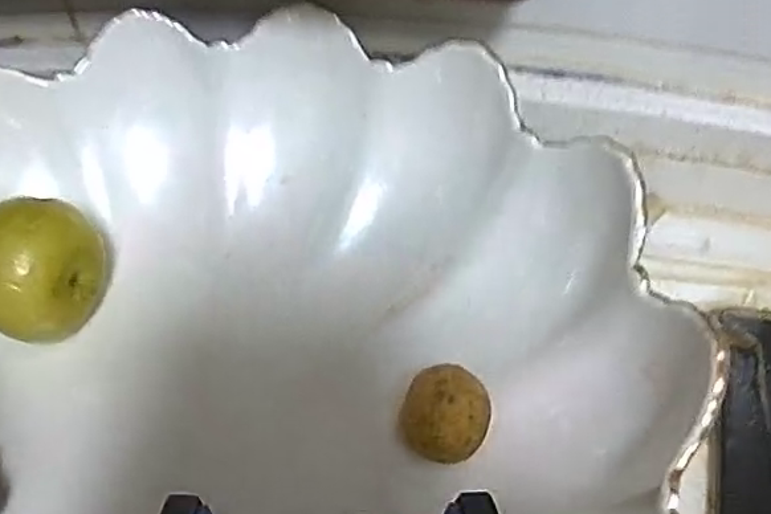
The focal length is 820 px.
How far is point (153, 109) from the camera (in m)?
0.28
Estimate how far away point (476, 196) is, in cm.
25.2
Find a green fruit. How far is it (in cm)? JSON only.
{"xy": [32, 255], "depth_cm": 24.1}
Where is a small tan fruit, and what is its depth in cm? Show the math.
Pixel: (444, 416)
Edges: (424, 458), (467, 371)
Size in the image = sqrt((467 - 424)^2 + (458 - 371)^2) = 97 px
Physical size ≈ 2.6 cm
Distance = focal length * physical size / size in the image = 820 * 2.6 / 97 = 22.0 cm
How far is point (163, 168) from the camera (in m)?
0.29
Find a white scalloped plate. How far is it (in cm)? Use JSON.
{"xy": [318, 219], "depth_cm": 28.1}
